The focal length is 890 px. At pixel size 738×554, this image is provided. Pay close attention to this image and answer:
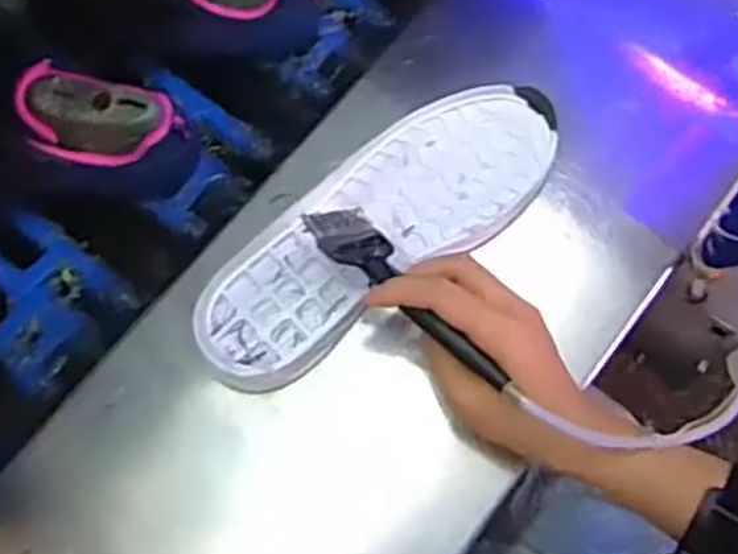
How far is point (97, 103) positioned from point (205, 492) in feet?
1.844

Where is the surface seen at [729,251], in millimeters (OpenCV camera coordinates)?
(207, -15, 512)

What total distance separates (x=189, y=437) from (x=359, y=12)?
52.5cm

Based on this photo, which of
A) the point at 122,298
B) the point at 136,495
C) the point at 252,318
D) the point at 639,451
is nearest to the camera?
the point at 639,451

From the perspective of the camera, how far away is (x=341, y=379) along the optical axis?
3.238ft

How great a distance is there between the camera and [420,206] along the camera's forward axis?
577 millimetres

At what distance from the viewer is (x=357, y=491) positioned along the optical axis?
1.026 metres

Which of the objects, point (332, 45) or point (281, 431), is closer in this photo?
point (332, 45)

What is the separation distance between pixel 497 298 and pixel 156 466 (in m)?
0.601

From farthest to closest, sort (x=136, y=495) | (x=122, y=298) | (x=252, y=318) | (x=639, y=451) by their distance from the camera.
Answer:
1. (x=136, y=495)
2. (x=122, y=298)
3. (x=252, y=318)
4. (x=639, y=451)

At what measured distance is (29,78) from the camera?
54.8cm

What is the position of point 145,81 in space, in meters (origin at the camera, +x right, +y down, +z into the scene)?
(-0.169, -0.149, 0.668)

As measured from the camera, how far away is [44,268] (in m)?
0.620

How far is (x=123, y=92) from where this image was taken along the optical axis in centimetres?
55.8

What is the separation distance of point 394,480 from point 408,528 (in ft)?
0.188

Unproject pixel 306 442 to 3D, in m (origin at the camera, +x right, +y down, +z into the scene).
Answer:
(-0.070, 0.186, 1.011)

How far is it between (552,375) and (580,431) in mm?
36

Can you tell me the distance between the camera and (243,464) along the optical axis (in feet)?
3.299

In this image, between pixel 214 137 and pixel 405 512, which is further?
pixel 405 512

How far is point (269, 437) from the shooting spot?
1.006 meters

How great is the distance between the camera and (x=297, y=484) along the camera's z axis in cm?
102.1

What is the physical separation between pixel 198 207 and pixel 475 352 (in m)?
0.250

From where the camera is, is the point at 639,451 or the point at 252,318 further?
the point at 252,318
